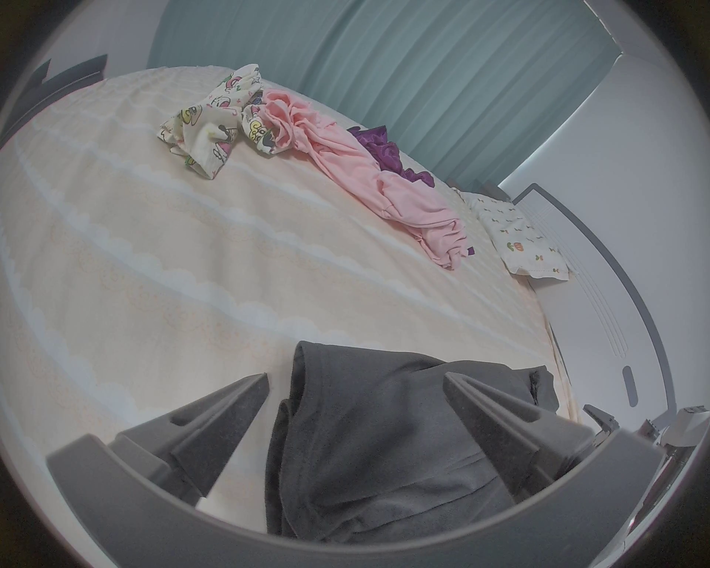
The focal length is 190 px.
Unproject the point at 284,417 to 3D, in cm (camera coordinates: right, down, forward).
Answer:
(-3.9, 7.4, 9.0)

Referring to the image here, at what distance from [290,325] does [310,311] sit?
0.74 inches

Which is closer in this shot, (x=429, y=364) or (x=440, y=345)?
(x=429, y=364)

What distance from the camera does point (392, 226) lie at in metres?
0.276

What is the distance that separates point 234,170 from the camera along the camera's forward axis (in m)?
0.174

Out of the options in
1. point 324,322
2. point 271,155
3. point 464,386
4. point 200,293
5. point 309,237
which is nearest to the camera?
point 464,386

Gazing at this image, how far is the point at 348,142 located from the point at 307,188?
0.136m

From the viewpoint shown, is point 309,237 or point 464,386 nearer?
point 464,386

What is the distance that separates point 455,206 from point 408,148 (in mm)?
787

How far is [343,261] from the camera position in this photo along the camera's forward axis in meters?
0.181

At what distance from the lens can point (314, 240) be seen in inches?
6.92

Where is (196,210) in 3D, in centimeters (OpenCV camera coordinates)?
(-12.9, -6.0, 12.4)

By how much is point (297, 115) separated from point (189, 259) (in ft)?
0.840

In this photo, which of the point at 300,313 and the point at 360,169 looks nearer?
the point at 300,313

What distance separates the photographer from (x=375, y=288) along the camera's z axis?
0.184 m

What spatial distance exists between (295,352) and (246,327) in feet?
0.111

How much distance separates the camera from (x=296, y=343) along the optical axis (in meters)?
0.117

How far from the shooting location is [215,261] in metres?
0.115

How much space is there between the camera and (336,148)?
0.266m

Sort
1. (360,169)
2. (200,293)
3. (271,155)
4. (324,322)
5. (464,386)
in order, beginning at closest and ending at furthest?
1. (464,386)
2. (200,293)
3. (324,322)
4. (271,155)
5. (360,169)

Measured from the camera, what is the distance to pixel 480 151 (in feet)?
3.587

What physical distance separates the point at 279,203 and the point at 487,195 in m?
1.553

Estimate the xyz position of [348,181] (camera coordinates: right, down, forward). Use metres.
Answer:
(-0.008, -0.152, 0.262)
